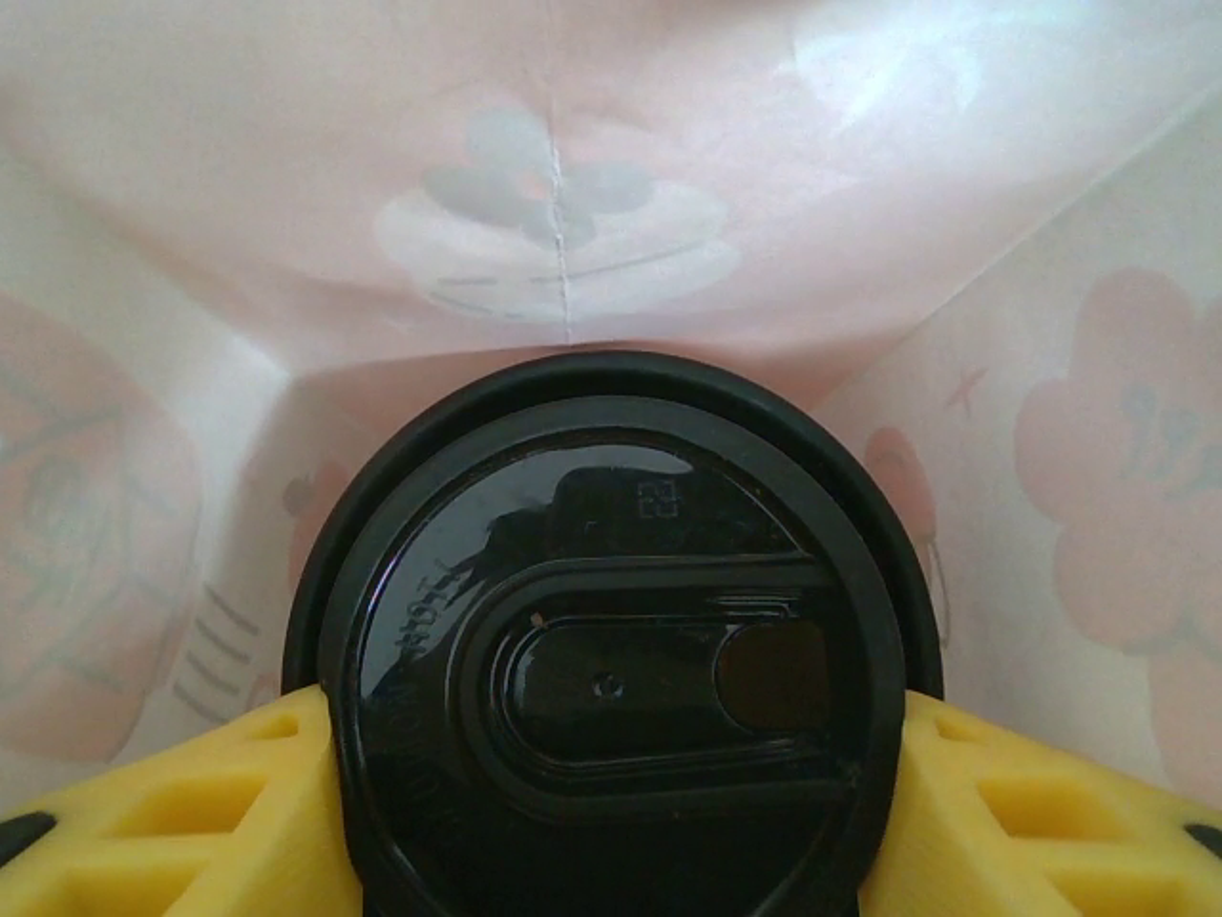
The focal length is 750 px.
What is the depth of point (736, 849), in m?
0.081
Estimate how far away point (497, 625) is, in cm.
8.7
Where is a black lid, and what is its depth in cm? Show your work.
Position in the image: (613, 621)
Endpoints: (289, 635), (934, 635)
Apparent span = 934 - 289 = 645 px
Real span ≈ 7.9 cm
Depth = focal length × real span / apparent span = 750 × 7.9 / 645 = 9.2 cm
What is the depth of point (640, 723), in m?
0.085
